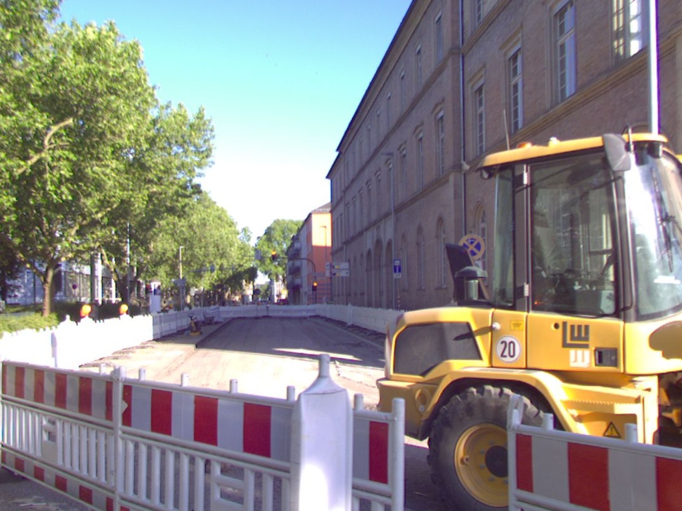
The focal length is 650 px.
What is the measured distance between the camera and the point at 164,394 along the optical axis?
1186cm

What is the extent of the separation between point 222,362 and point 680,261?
1534cm

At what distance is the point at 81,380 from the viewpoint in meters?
13.2

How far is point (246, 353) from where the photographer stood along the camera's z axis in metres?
21.2

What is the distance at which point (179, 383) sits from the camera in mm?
13479

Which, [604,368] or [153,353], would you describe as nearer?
[604,368]

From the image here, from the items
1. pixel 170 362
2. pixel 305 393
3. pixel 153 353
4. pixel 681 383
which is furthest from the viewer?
pixel 153 353

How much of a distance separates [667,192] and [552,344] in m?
1.21

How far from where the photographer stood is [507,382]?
4951 mm

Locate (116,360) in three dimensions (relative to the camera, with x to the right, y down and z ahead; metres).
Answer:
(-6.28, 2.84, 17.49)

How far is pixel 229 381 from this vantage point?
1402 cm

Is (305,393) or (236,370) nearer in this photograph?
(305,393)

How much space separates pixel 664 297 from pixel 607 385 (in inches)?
26.7

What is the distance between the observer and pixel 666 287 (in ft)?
14.6

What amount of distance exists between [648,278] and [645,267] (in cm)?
12

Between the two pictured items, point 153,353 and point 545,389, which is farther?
point 153,353

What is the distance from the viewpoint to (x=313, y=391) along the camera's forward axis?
40.6ft

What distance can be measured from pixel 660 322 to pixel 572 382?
2.29 ft

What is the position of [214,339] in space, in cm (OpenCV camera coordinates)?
(-613, 395, 3066)

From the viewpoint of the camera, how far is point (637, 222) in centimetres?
441

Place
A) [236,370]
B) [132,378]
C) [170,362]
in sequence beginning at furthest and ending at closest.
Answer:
[170,362], [236,370], [132,378]

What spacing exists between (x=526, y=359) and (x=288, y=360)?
14581 millimetres

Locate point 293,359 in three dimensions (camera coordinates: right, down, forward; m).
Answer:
(-1.46, 3.02, 19.26)
